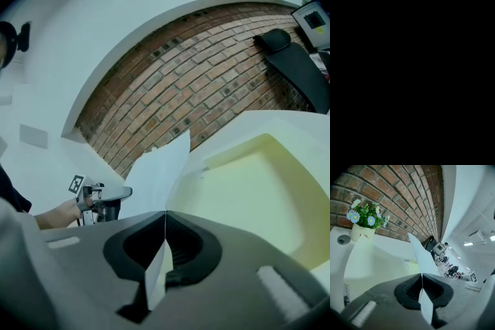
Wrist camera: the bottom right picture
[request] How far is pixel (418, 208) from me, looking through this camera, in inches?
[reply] 14.0
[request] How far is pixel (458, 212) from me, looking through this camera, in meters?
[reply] 0.574
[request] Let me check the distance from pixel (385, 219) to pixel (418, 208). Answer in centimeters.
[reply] 31.6
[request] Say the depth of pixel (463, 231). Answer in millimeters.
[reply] 1919
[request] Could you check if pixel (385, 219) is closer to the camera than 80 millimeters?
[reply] No.
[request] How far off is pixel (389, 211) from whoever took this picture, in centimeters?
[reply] 26.1
